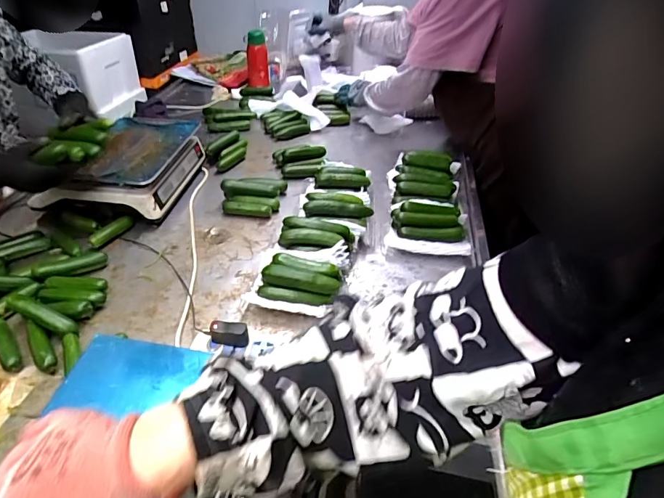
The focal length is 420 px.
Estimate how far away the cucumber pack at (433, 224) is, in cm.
86.4
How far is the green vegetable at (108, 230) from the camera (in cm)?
89.8
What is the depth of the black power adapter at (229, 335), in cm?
63.0
